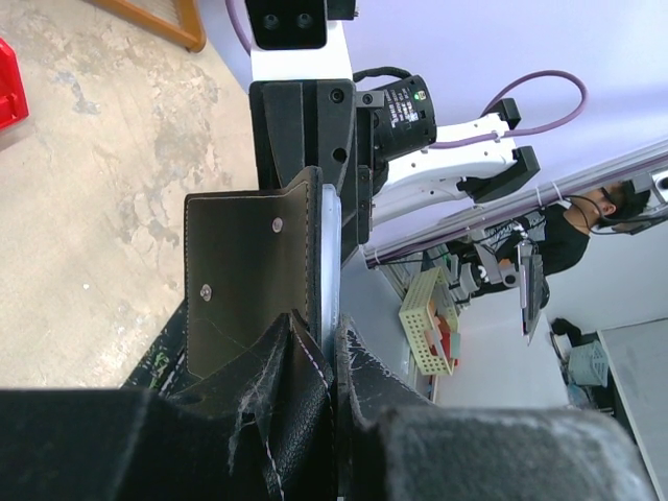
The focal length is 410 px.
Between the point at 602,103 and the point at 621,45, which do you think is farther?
the point at 602,103

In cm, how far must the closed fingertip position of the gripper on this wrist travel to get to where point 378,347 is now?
80.2

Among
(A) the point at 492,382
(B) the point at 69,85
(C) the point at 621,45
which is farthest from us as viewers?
(A) the point at 492,382

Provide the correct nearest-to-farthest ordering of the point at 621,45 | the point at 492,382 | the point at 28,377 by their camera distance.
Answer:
1. the point at 28,377
2. the point at 621,45
3. the point at 492,382

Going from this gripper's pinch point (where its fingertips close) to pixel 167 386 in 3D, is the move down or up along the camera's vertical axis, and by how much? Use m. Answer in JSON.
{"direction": "down", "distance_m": 0.129}

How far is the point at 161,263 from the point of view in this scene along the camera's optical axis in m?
0.52

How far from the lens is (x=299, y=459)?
0.09 metres

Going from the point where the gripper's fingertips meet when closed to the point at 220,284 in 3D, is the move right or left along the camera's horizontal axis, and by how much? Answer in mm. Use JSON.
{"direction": "left", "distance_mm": 42}

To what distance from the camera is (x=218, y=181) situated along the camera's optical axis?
65.9cm

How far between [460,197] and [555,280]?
8.977 ft

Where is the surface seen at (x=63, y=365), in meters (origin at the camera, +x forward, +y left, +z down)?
(0.385, 0.265, 0.107)

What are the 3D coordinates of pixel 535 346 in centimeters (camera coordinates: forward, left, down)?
(294.5, -143.7, 67.1)

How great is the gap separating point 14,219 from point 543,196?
0.86 meters

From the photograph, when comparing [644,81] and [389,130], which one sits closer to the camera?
[389,130]

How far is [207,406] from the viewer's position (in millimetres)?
67

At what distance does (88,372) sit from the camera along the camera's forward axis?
1.318 feet

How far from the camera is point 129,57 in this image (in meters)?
0.58

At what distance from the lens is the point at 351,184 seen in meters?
0.24

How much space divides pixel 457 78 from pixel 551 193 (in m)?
0.30

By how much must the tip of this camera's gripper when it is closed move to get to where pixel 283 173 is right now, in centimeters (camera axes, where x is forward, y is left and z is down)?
(7.2, 2.2, -6.8)

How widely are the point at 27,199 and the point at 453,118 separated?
0.69 metres

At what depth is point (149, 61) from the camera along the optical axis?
610mm

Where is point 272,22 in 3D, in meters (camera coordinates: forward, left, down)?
(0.222, 0.037, -0.128)

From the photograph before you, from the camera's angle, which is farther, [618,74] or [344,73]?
[618,74]

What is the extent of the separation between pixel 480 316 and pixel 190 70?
3147mm

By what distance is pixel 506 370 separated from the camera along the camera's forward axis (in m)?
2.91

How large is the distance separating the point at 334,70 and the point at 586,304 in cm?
329.9
